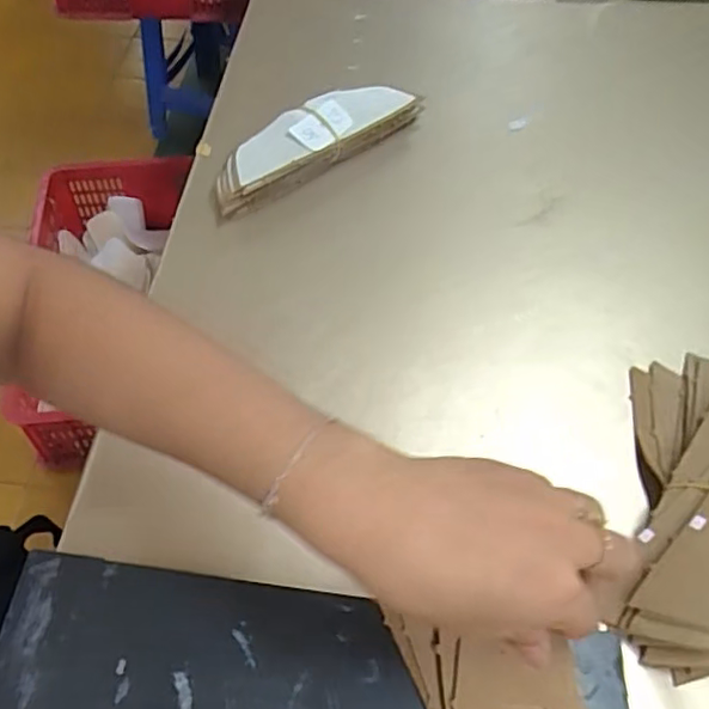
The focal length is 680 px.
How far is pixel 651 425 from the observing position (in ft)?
1.441

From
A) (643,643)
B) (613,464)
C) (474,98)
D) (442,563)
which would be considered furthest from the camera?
(474,98)

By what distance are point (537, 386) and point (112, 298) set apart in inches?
10.79

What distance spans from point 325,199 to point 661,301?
25.7 cm

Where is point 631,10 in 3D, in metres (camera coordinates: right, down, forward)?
(0.285, -0.359, 0.724)

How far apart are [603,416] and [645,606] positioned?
12.1 centimetres

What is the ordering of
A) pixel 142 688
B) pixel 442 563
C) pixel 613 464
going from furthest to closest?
pixel 613 464
pixel 142 688
pixel 442 563

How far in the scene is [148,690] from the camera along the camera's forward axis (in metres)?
0.317

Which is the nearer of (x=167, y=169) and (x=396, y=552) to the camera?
(x=396, y=552)

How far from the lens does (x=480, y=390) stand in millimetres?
446

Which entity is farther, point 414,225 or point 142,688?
point 414,225

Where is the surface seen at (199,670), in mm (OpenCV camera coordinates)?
(-76, 151, 324)

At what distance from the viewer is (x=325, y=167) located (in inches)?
21.59

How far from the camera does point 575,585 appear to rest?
269mm

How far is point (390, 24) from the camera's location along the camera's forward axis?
27.27 inches

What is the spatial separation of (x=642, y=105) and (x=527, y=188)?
0.538 ft

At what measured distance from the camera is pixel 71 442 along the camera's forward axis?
109.1 centimetres

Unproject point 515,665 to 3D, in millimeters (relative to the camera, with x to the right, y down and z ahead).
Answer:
(73, 142, 325)

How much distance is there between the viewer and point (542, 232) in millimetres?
532

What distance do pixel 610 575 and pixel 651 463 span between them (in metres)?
0.145

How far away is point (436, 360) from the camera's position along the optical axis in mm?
458

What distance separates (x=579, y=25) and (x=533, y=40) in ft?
0.226

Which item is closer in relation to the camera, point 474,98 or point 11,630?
point 11,630
